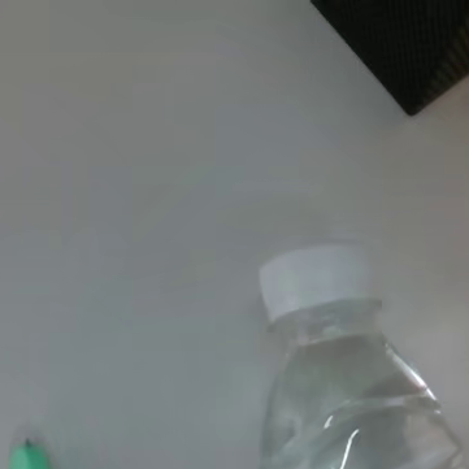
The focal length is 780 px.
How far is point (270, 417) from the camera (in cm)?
24.3
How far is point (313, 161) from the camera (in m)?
0.26
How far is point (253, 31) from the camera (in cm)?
26.8
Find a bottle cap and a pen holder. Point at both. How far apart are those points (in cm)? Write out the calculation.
Bottle cap: at (326, 273), depth ≈ 25.2 cm
Pen holder: at (418, 46), depth ≈ 22.8 cm
Difference across the image ≈ 6.8 cm
Depth difference = 25.2 − 22.8 = 2.4 cm
Straight-line distance = √(difference across the image² + depth difference²) = √(6.8² + 2.4²) = 7.2 cm
